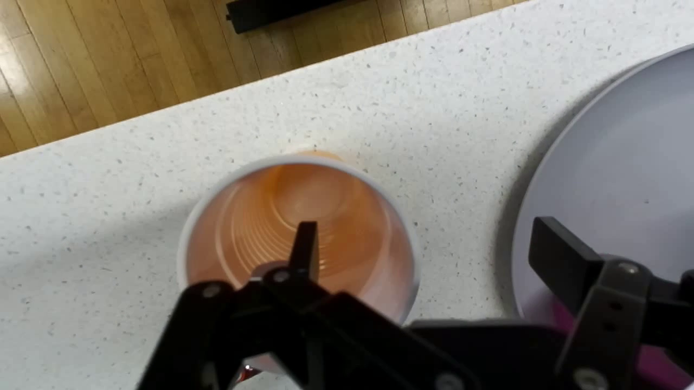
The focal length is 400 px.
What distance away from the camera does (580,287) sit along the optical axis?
5.02 inches

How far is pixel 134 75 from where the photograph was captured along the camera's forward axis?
3.482ft

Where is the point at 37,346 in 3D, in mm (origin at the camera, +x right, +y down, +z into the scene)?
(-226, 113, 286)

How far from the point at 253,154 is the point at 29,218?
15.6cm

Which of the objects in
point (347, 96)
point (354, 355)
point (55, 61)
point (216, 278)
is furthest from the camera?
point (55, 61)

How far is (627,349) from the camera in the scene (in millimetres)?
76

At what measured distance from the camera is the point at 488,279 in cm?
28.8

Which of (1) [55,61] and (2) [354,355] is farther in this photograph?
(1) [55,61]

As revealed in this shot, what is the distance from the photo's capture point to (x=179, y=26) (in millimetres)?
1034

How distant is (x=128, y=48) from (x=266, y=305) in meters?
1.165

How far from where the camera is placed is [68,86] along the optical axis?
1063 mm

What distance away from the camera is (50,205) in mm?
261

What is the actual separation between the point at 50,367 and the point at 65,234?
4.24 inches

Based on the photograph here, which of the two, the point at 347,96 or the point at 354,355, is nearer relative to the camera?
the point at 354,355

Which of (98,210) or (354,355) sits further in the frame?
(98,210)

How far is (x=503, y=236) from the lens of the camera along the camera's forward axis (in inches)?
11.02

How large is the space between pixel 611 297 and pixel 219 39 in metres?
1.121

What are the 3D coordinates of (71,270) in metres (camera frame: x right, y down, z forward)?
(-0.193, 0.055, 0.273)

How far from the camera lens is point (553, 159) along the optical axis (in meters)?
0.257

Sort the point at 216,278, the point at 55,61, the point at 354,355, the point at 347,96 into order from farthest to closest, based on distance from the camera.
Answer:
the point at 55,61
the point at 347,96
the point at 216,278
the point at 354,355

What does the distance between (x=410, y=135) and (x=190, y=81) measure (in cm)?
97.5

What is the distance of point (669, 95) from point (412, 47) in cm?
16.9

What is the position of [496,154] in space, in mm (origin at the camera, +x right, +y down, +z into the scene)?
(98, -24, 265)
